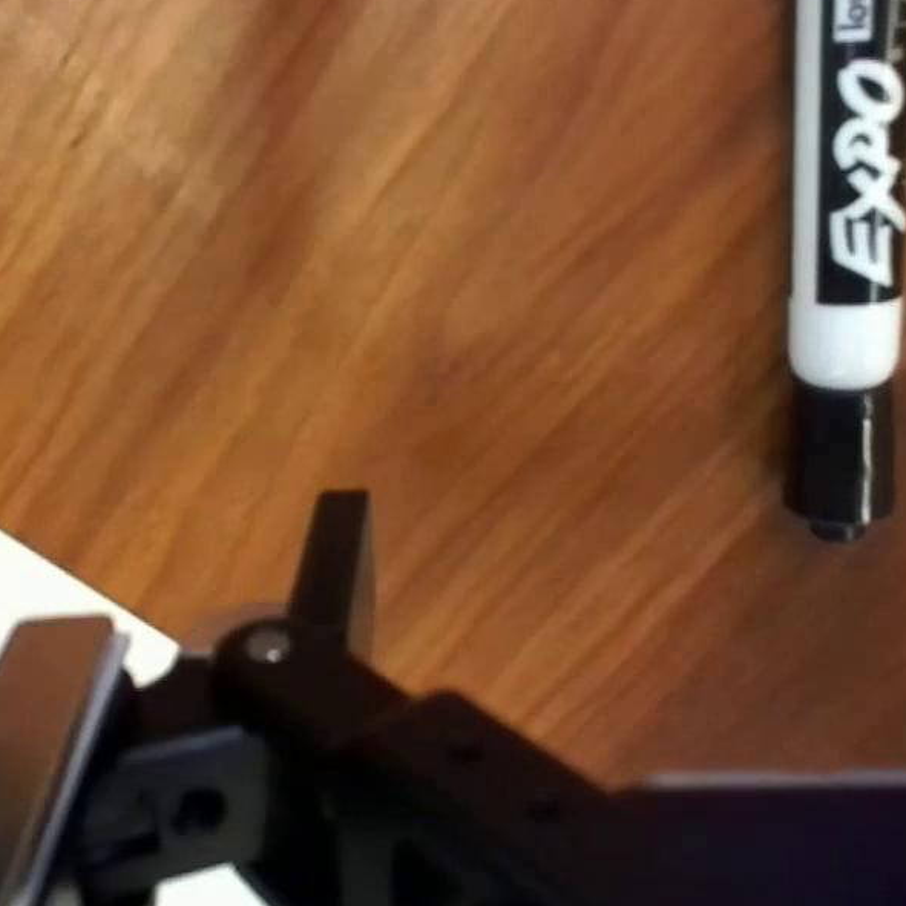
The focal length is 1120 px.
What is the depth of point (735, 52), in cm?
18.0
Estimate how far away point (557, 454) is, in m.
0.206
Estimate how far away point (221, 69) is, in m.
0.185
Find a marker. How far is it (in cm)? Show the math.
Location: (848, 195)
Opposite edges: (789, 187), (904, 192)
Span in pixels = sqrt((904 - 789)**2 + (192 - 187)**2) = 115 px
Real span ~ 1.7 cm
Depth = focal length * real span / span in pixels = 1120 * 1.7 / 115 = 16.6 cm
